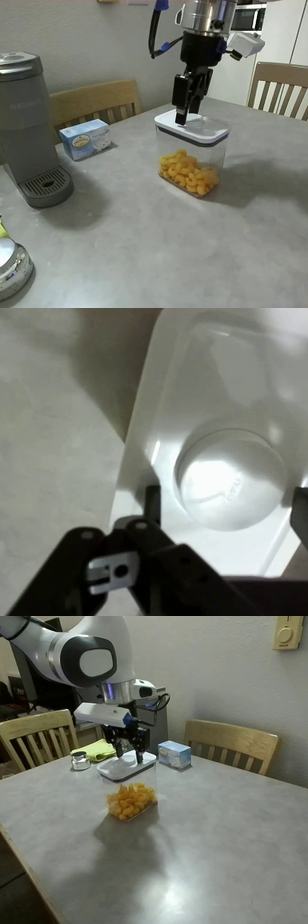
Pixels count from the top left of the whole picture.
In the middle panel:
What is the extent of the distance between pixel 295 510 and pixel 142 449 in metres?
0.081

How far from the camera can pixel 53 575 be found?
94 mm

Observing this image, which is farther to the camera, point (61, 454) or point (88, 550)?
point (61, 454)

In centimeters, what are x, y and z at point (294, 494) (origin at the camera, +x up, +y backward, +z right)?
(-1.6, -16.4, 7.1)

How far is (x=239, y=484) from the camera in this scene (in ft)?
0.512

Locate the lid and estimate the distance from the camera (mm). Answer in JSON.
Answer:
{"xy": [236, 452], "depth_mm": 151}

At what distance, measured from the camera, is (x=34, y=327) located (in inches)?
11.05

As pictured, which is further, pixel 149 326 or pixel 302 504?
pixel 149 326

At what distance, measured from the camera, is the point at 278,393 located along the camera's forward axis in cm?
15.0

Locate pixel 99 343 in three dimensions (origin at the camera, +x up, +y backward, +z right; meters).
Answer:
(0.101, -0.286, -0.047)

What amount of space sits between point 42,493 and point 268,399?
0.270m

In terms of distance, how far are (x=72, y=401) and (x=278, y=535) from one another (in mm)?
216

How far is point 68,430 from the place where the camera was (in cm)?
32.2

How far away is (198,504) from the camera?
0.160 m

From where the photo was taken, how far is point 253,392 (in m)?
0.149

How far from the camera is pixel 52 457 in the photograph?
33.4 centimetres

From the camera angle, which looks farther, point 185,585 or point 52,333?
point 52,333

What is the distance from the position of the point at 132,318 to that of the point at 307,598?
9.98 inches
